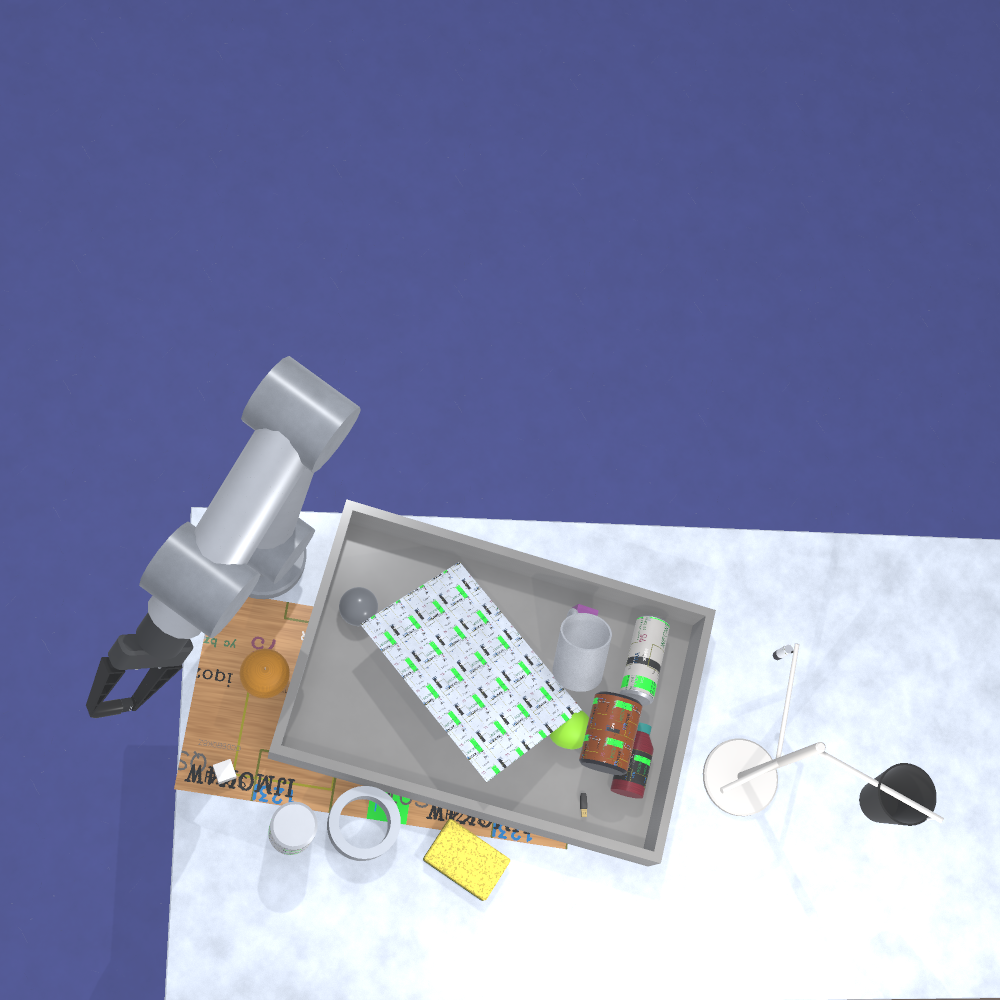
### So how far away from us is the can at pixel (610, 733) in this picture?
7.4 feet

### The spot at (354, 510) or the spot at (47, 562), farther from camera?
The spot at (47, 562)

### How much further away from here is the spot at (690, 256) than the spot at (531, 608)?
3.7 feet

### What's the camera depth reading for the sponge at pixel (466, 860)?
7.5 feet

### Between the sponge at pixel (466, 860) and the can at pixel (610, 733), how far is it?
0.9 feet

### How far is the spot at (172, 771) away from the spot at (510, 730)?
3.3 feet

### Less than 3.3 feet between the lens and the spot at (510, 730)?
Nope

